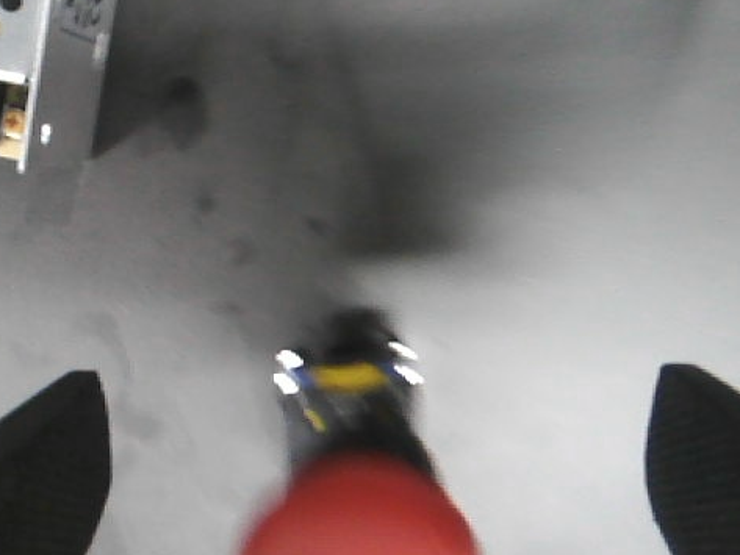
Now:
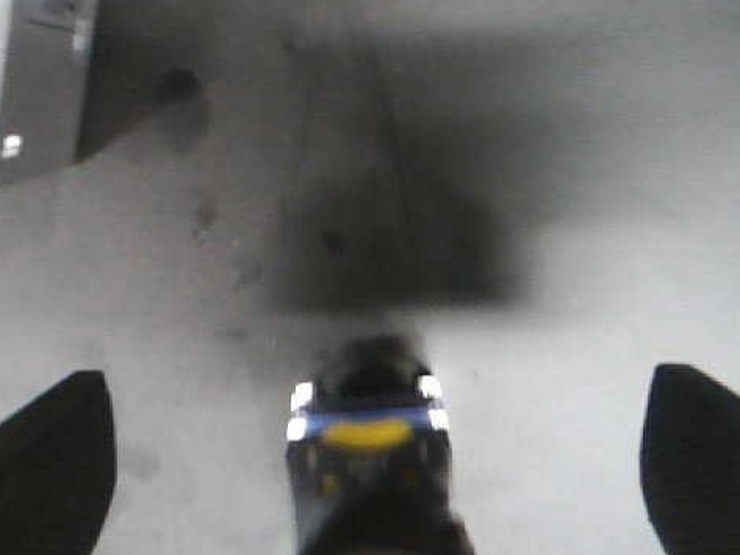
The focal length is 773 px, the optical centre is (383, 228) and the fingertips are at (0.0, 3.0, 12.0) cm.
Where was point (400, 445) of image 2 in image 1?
[379, 393]
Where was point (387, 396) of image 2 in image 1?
[365, 358]
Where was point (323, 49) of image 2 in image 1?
[305, 59]
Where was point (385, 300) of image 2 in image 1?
[361, 278]
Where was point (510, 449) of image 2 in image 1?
[474, 409]
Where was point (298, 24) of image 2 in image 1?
[284, 38]
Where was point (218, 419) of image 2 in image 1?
[215, 385]
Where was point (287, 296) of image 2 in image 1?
[276, 274]
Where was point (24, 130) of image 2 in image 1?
[55, 121]
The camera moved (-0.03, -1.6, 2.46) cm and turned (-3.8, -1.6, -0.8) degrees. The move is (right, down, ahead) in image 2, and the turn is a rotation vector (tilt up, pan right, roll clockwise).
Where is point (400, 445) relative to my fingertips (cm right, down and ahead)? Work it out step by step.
Match in image 1: (379, 393)
Lens distortion: small
Corrected for the turn = (379, 393) rotated by (3.8, 1.6, 0.8) degrees = (399, 340)
Disparity in y = 340 - 445 = -105 px
Pixels from centre = 340 - 228 = 112 px
Depth = (focal length * move down - pixels from centre * move ahead) / disparity = (773 * (-1.6) - 112 * 2.46) / (-105) = (-1236.8 - 275.52) / (-105) = -1512.32 / (-105) = 14.4 cm
Right of the camera = (x - centre x) * depth / focal length = (400 - 383) * 14.4 / 773 = 0.3 cm
Down from the camera = (y - centre y) * depth / focal length = (445 - 228) * 14.4 / 773 = 4.0 cm
From the fingertips = (right, down, depth) - fingertips = (0.3, 4.0, 14.4) - (0.0, 3.0, 12.0) = (0.3, 1.0, 2.4) cm
Between the fingers? no
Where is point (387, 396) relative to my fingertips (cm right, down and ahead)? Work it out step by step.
Match in image 1: (365, 358)
Lens distortion: small
Corrected for the turn = (365, 358) rotated by (3.8, 1.6, 0.8) degrees = (385, 306)
Disparity in y = 306 - 396 = -90 px
Pixels from centre = 306 - 228 = 78 px
Depth = (focal length * move down - pixels from centre * move ahead) / disparity = (773 * (-1.6) - 78 * 2.46) / (-90) = (-1236.8 - 191.88) / (-90) = -1428.68 / (-90) = 15.9 cm
Right of the camera = (x - centre x) * depth / focal length = (387 - 383) * 15.9 / 773 = 0.1 cm
Down from the camera = (y - centre y) * depth / focal length = (396 - 228) * 15.9 / 773 = 3.5 cm
From the fingertips = (right, down, depth) - fingertips = (0.1, 3.5, 15.9) - (0.0, 3.0, 12.0) = (0.1, 0.5, 3.9) cm
Between the fingers? no
